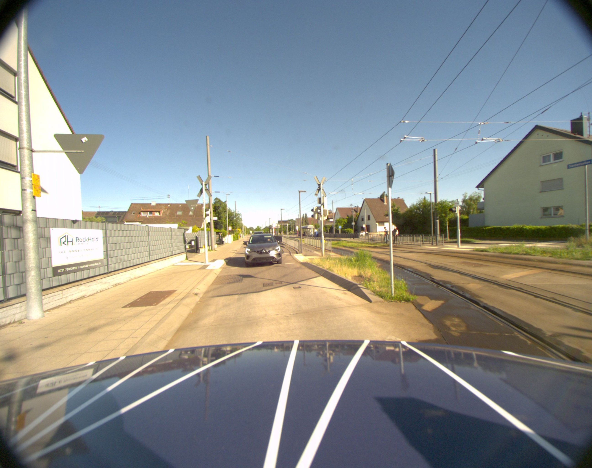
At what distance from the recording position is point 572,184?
20017mm

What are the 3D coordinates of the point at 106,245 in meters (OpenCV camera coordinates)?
(-5.47, 0.26, 5.97)

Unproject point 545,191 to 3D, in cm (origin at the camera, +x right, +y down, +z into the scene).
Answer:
(2592, -469, 2169)

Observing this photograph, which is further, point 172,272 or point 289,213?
point 289,213

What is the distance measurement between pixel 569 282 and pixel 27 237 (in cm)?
1225

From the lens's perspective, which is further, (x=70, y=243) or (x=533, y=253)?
(x=533, y=253)

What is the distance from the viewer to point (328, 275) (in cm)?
716

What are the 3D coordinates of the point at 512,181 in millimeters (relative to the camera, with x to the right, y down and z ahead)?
(25215, -6373, 24323)

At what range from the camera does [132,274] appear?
7.05m

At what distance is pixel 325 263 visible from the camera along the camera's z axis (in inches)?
365

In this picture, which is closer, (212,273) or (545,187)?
(212,273)

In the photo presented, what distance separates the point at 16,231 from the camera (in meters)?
3.64

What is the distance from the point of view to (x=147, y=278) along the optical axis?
7864 mm

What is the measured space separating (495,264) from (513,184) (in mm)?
24348

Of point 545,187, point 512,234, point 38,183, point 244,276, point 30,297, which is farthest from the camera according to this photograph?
point 545,187

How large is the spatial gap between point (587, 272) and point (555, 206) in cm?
2315

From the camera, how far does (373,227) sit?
52.1 metres

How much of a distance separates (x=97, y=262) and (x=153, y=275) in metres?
3.19

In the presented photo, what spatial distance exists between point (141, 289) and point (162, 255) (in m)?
3.84

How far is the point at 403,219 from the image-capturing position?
1368 inches

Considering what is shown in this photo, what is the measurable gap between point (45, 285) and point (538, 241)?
2905cm

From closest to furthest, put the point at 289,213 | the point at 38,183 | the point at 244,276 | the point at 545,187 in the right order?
the point at 244,276
the point at 38,183
the point at 545,187
the point at 289,213

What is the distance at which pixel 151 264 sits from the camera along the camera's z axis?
873cm
